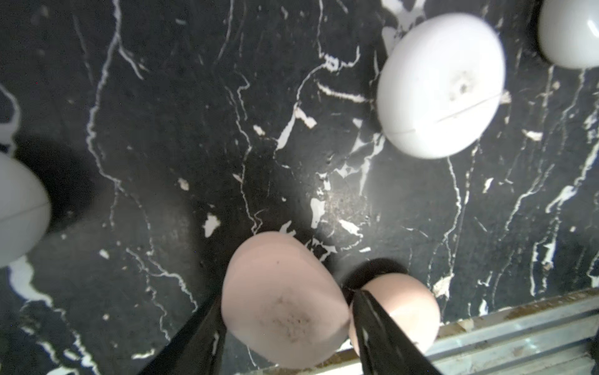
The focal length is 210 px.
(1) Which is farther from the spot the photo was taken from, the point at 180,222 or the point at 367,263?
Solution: the point at 367,263
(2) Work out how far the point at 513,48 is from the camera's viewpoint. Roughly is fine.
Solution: around 10 centimeters
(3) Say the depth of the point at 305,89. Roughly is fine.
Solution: around 9 centimeters
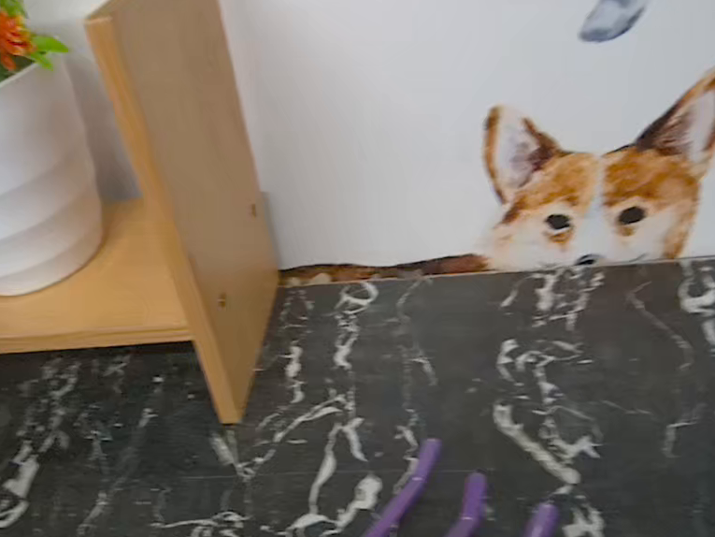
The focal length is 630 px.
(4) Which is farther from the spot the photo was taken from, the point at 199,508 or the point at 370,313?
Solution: the point at 370,313
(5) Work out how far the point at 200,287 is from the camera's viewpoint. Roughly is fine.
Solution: around 34 centimeters
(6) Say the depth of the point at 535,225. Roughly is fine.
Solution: around 49 centimeters
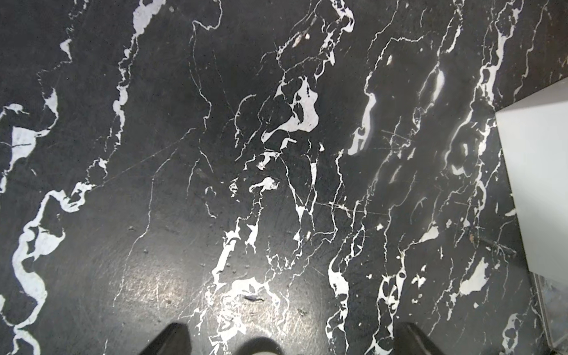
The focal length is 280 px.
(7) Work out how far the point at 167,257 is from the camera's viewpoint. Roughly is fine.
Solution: around 21 centimeters
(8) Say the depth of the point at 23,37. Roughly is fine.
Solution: around 18 centimeters
